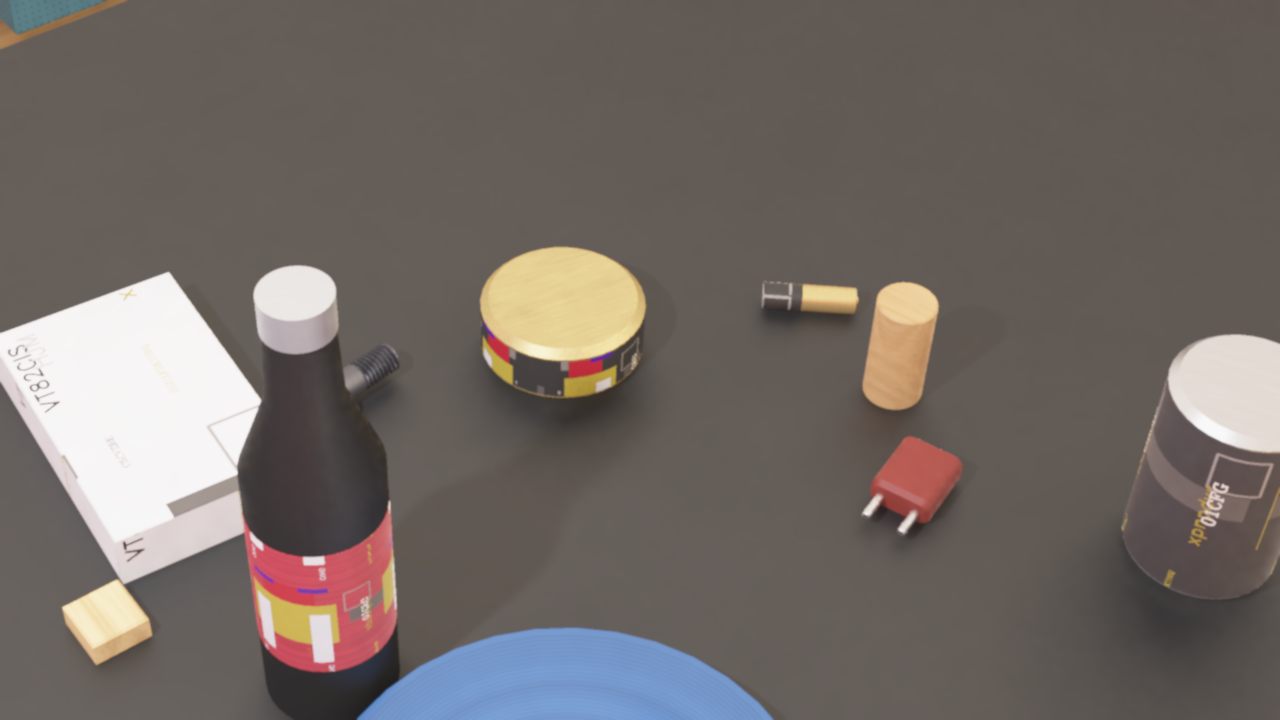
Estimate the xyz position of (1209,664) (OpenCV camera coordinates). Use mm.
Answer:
(263, 140, 950)

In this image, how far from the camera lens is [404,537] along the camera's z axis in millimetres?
984

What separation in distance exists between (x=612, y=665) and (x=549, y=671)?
2.8 cm

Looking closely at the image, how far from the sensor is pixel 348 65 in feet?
4.102

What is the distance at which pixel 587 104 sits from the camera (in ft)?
4.045

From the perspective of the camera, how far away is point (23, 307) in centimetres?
108.6

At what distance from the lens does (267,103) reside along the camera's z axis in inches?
48.04

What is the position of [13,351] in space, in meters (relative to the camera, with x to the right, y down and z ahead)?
(-0.310, -0.004, 1.019)

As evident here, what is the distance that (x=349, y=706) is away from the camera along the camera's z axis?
89.7 cm

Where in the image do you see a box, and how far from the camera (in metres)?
[136, 420], 0.989 metres

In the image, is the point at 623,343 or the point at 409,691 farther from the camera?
the point at 623,343

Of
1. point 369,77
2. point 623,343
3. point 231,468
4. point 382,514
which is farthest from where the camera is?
point 369,77

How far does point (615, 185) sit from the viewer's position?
3.870 feet

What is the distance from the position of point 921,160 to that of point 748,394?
22.6 centimetres

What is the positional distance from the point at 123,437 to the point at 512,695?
0.760ft

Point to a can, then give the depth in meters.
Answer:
[562,322], 1.045 meters

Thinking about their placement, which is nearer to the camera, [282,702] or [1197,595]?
[282,702]

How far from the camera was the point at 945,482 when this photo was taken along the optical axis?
100.4cm

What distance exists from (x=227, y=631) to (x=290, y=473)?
16.9 cm
